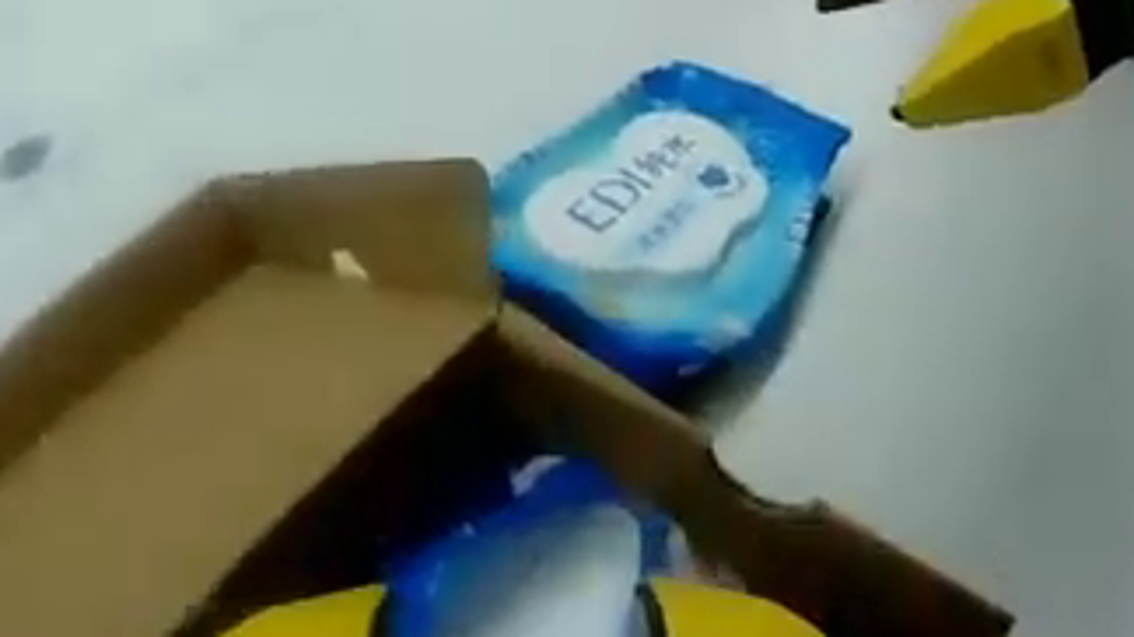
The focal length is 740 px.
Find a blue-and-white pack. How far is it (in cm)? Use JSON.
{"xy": [652, 232], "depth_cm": 27.3}
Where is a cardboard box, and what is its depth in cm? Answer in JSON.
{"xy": [257, 407], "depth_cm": 19.6}
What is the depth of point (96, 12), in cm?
47.4
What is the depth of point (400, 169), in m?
0.204
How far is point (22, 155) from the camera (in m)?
0.367
